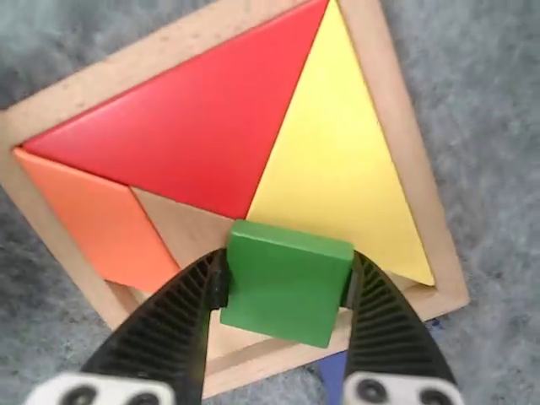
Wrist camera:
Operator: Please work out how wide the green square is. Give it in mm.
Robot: 36 mm
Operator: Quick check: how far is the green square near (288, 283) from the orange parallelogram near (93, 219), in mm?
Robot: 67 mm
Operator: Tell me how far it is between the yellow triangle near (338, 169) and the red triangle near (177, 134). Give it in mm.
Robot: 51 mm
